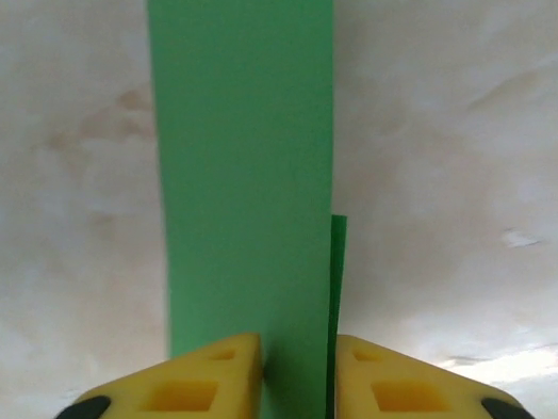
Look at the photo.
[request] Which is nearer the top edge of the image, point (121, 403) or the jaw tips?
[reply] The jaw tips.
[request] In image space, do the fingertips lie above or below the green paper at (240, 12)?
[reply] Below.
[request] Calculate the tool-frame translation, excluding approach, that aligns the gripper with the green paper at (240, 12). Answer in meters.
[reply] 0.018 m to the left, then 0.068 m up.
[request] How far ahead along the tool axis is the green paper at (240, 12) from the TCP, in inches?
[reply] 3.2 in.
